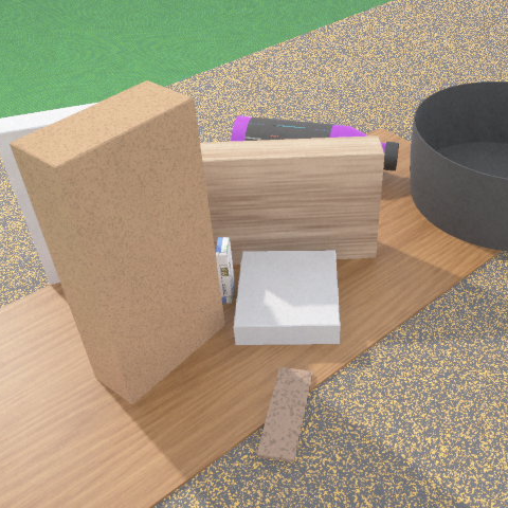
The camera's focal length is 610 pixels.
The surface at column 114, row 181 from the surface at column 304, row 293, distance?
19.6 centimetres
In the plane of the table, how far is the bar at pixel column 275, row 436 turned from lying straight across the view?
76°
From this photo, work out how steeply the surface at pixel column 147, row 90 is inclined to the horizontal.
0°
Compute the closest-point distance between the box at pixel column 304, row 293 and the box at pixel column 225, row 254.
0.7 centimetres
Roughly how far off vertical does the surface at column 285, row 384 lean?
90°
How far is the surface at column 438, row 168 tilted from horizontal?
89°
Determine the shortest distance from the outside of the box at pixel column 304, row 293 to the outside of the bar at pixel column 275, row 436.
2.5 centimetres
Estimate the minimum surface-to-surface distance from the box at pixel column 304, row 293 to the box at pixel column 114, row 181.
1.0 centimetres
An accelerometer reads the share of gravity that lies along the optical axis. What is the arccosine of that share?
50°
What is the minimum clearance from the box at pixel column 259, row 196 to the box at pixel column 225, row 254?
2.5 centimetres
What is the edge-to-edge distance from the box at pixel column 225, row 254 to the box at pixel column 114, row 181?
1.6 centimetres
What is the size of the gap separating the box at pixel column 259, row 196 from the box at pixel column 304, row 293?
0.7 centimetres
